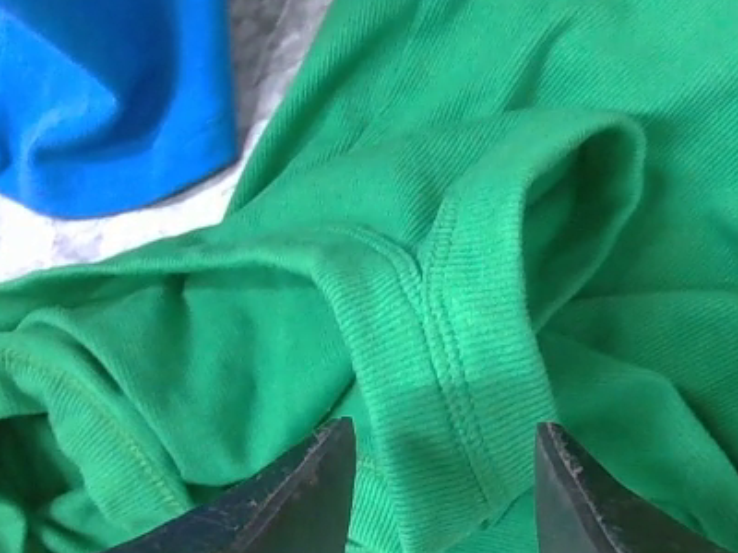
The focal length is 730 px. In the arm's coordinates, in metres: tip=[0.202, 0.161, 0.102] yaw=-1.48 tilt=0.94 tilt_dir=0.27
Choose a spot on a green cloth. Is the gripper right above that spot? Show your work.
Green cloth: at (602, 176)
Where the gripper would land: (459, 436)
Error right in the picture: about 0.030 m
Error up in the picture: about 0.073 m
Picture right, in the arm's axes = (cos(yaw), sin(yaw)) = (cos(-1.48), sin(-1.48)) = (0.091, -0.996)
Picture up, in the arm's axes = (-sin(yaw), cos(yaw)) = (0.996, 0.091)
Move = error right * picture right + error up * picture up = 0.030 * (0.091, -0.996) + 0.073 * (0.996, 0.091) = (0.075, -0.023) m
Target = tip + move = (0.202, 0.161) + (0.075, -0.023) = (0.277, 0.138) m
Length of the move = sqrt(0.075^2 + (-0.023)^2) = 0.078 m
Lined up (within 0.02 m)? 0.078 >= 0.02, so no
